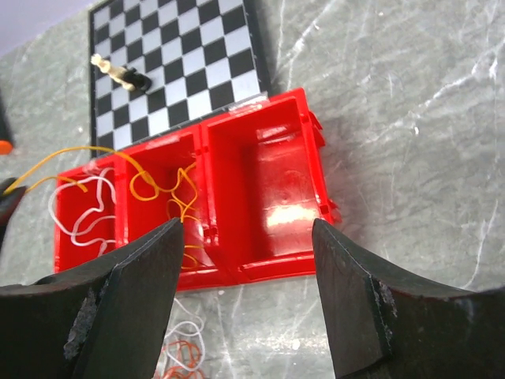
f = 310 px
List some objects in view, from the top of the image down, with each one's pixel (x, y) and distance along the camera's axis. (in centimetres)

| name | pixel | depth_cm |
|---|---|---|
| black and white chessboard | [201, 58] | 43.8 |
| chess piece | [116, 73] | 45.3 |
| chess piece | [140, 82] | 46.0 |
| yellow string | [181, 172] | 42.8 |
| red plastic bin | [257, 176] | 38.6 |
| yellow string | [146, 176] | 40.2 |

